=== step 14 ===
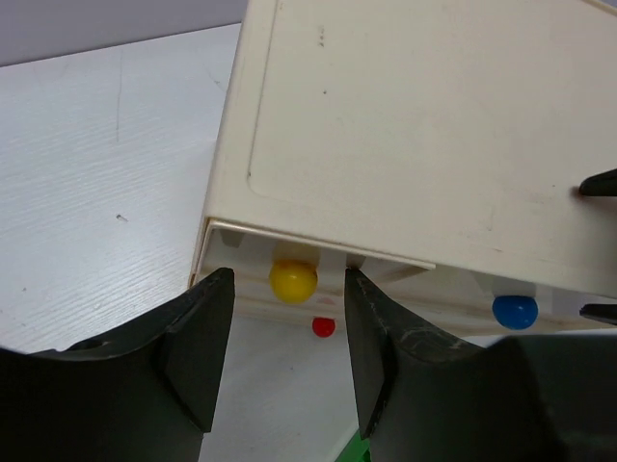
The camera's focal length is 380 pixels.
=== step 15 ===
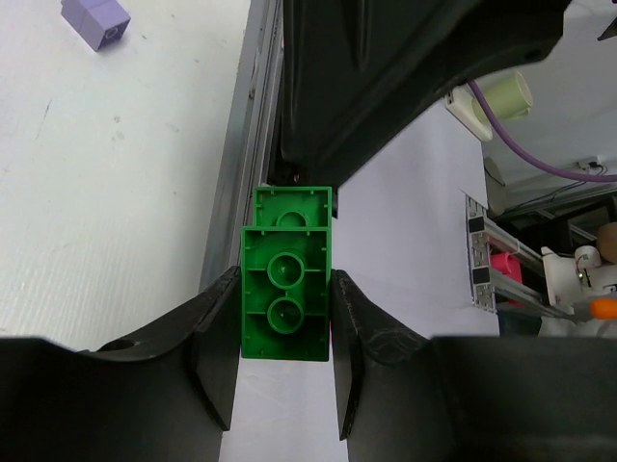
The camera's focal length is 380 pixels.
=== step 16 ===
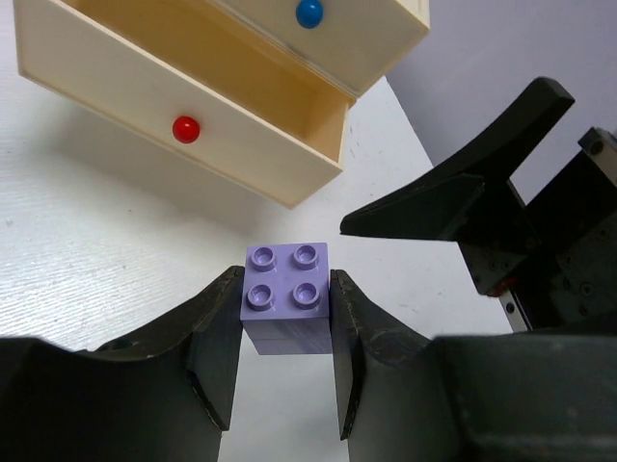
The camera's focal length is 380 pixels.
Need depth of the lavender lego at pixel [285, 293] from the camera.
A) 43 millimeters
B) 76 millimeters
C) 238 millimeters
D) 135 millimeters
D) 135 millimeters
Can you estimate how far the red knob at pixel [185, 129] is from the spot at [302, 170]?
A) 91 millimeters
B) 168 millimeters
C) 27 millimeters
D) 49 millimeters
A) 91 millimeters
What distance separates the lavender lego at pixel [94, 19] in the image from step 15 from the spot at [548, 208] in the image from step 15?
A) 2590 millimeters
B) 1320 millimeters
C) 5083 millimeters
A) 2590 millimeters
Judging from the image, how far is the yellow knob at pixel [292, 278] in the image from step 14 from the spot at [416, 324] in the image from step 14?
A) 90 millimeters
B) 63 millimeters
B) 63 millimeters
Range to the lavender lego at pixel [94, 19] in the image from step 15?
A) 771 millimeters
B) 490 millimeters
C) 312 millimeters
C) 312 millimeters
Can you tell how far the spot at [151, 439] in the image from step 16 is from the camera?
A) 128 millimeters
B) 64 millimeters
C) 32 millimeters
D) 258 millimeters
B) 64 millimeters
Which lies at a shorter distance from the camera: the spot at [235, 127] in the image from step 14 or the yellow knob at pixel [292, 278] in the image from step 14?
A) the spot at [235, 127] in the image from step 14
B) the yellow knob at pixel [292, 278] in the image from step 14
A) the spot at [235, 127] in the image from step 14
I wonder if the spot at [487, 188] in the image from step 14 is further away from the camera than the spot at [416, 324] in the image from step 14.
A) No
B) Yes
B) Yes
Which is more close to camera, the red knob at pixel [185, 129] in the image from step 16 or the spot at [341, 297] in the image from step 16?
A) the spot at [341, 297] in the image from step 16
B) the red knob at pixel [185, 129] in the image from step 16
A) the spot at [341, 297] in the image from step 16
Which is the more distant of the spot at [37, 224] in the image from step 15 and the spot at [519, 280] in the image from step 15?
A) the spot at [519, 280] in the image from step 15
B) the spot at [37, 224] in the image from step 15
A) the spot at [519, 280] in the image from step 15
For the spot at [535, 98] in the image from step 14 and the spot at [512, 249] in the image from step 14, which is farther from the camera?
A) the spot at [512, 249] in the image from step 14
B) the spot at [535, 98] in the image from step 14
B) the spot at [535, 98] in the image from step 14
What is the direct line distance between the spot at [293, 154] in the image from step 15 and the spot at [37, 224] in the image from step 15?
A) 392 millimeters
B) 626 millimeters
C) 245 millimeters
C) 245 millimeters
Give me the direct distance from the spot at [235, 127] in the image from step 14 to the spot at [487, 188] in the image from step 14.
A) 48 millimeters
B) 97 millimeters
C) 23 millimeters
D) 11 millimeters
B) 97 millimeters
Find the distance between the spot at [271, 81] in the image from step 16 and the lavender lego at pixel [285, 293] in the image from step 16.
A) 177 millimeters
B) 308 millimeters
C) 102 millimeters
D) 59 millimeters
B) 308 millimeters
